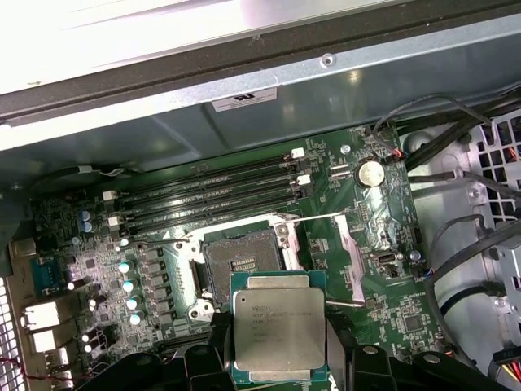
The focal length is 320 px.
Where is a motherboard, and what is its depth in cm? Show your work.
Position in the image: (147, 248)
Edge pixels: (78, 305), (421, 235)
Span in pixels = sqrt((421 - 78)^2 + (305 - 235)^2) = 350 px
Actual span ≈ 28.0 cm
Distance from the camera = focal length * actual span / span in pixels = 320 * 28.0 / 350 = 25.6 cm
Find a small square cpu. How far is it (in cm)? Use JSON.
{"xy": [279, 315], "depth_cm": 14.7}
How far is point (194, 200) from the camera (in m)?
0.257
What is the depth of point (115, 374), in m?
0.094
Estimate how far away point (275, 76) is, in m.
0.110
